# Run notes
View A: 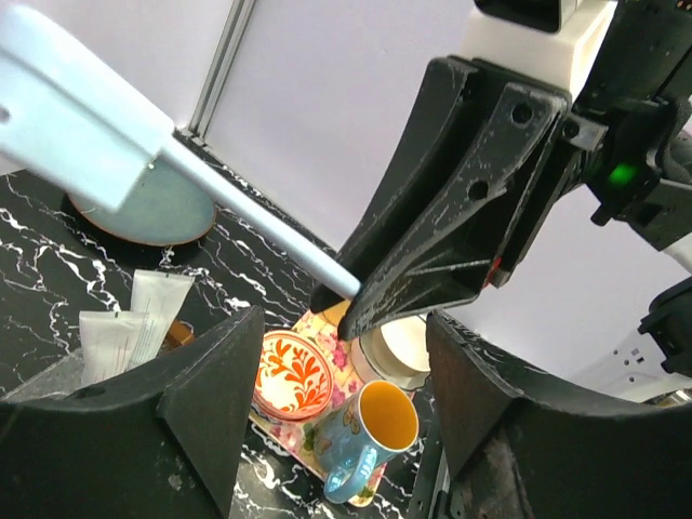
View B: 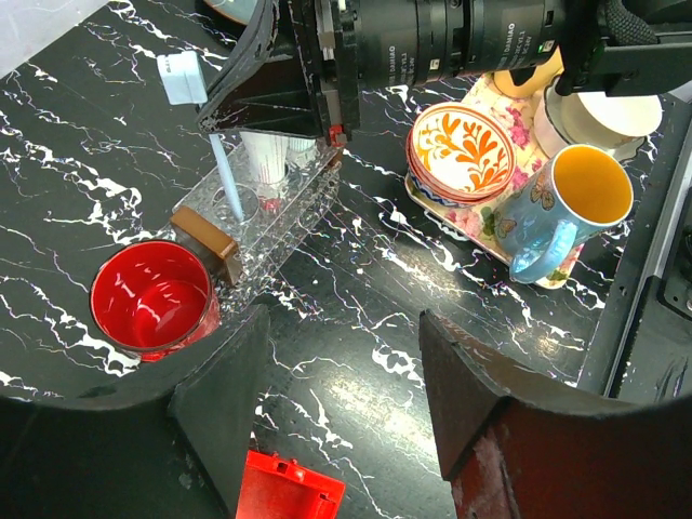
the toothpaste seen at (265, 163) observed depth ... 36.0 cm
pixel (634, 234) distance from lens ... 52.9 cm
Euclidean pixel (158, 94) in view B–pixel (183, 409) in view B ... 50.2 cm
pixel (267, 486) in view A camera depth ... 47.7 cm
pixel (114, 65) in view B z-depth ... 48.7 cm
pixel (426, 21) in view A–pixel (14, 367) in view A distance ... 71.9 cm
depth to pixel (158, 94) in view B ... 48.3 cm
